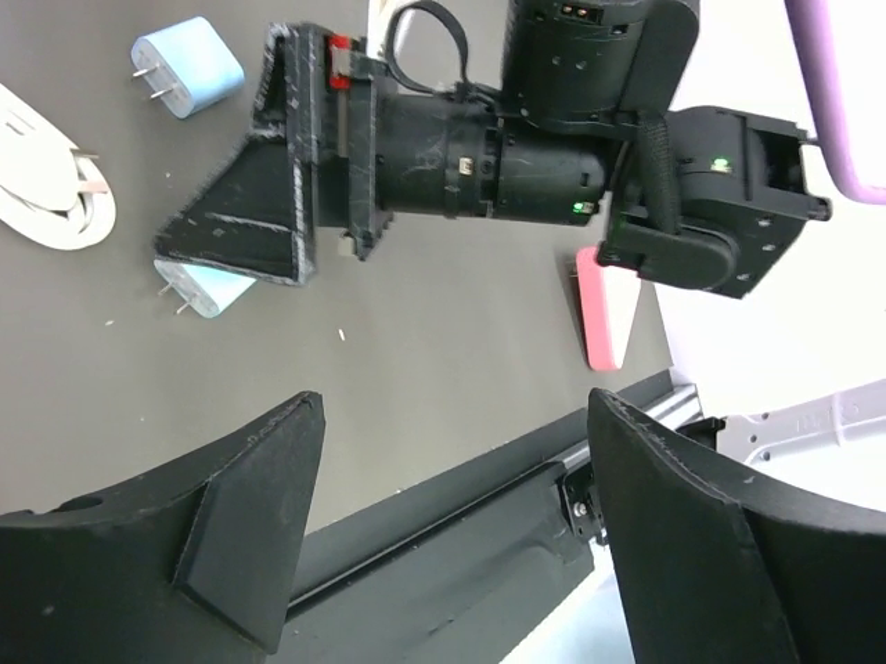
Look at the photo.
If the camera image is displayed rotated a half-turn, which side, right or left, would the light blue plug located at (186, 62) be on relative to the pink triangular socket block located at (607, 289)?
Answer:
Right
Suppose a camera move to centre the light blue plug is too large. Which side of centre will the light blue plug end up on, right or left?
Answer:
Right
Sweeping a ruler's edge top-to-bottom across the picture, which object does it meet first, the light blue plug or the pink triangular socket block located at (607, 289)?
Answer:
The light blue plug
